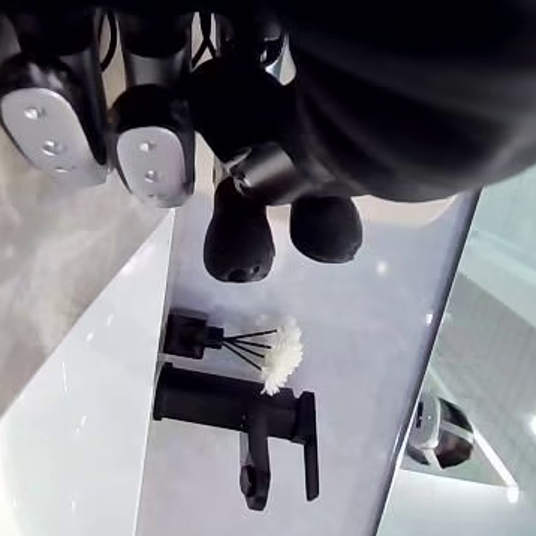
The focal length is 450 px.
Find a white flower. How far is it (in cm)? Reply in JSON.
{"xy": [285, 352], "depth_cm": 42.9}
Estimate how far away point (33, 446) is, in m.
0.368
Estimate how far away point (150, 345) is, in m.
0.376
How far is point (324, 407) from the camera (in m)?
0.502
